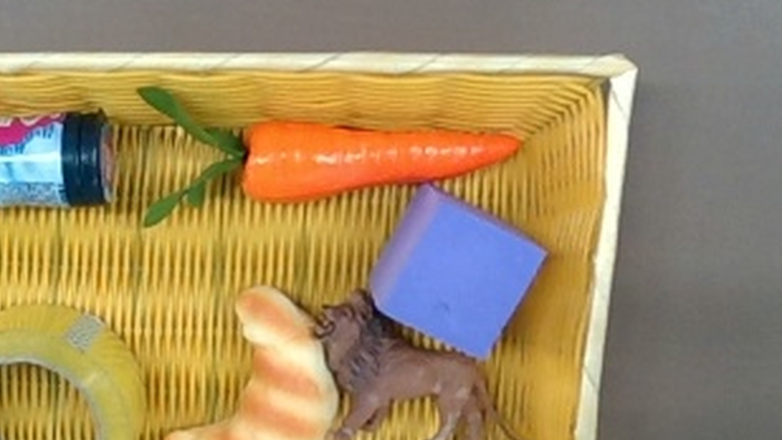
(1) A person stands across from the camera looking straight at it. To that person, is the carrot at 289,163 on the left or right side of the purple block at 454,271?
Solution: Right
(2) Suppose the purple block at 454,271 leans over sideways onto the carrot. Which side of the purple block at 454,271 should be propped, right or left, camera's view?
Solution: Left
